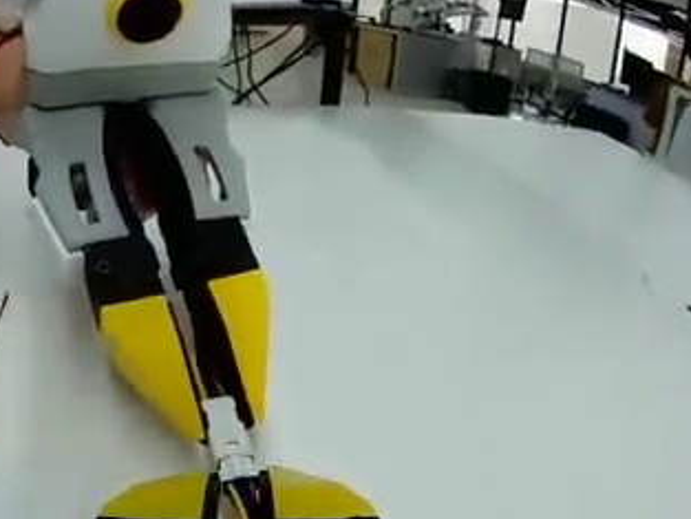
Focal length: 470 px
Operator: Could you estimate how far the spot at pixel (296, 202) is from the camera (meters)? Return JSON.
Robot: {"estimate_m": 0.34}
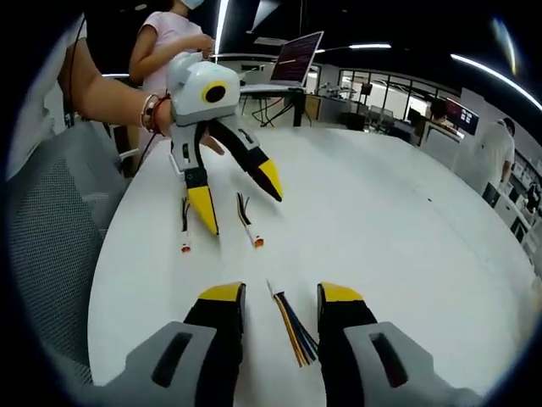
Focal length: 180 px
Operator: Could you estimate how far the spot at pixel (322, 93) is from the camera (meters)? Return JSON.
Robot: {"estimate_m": 4.53}
